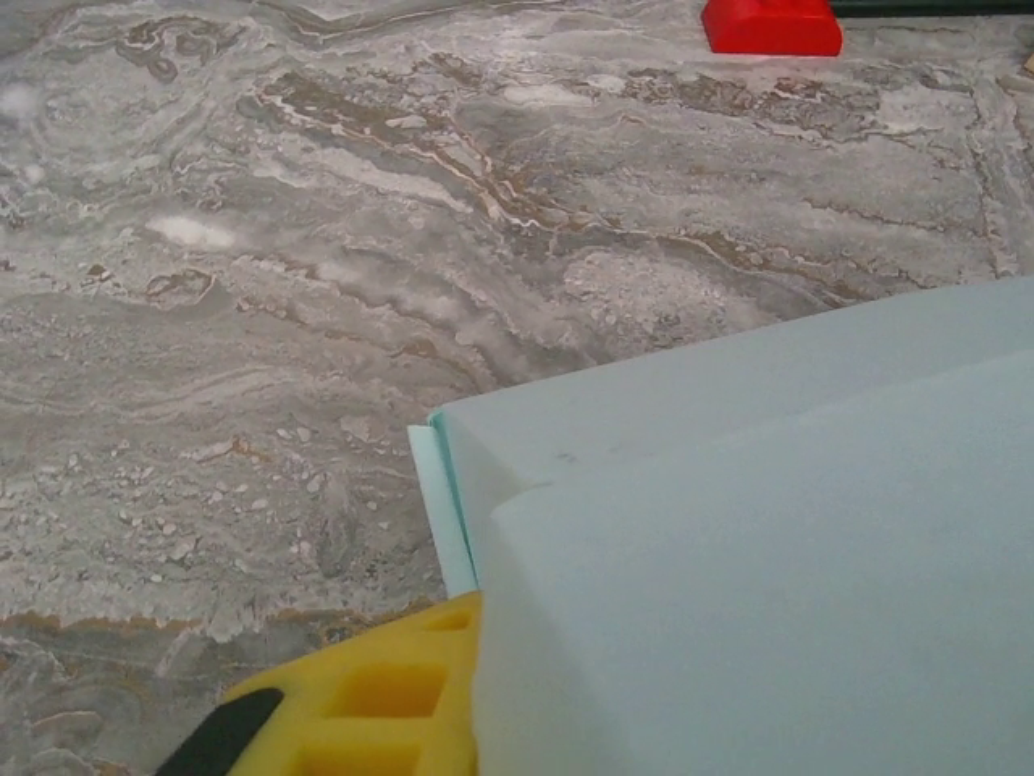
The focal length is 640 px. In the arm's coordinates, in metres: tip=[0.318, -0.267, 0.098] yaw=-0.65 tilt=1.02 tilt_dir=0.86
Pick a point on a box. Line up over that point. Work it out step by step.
Box: pixel (760, 550)
Where the gripper would land: (503, 697)
Offset right in the picture ≈ 0.019 m
Offset up in the picture ≈ 0.001 m
Picture right, in the arm's axes = (cos(yaw), sin(yaw)) = (cos(-0.65), sin(-0.65)) = (0.796, -0.605)
Picture up, in the arm's axes = (-sin(yaw), cos(yaw)) = (0.605, 0.796)
Move = offset right × picture right + offset up × picture up = 0.019 × (0.796, -0.605) + 0.001 × (0.605, 0.796) = (0.016, -0.011) m
Goal = tip + move = (0.318, -0.267) + (0.016, -0.011) = (0.334, -0.278) m
Distance to move = √(0.016² + (-0.011)²) = 0.019 m
Already lined up (within 0.02 m)? 0.019 < 0.02, so yes
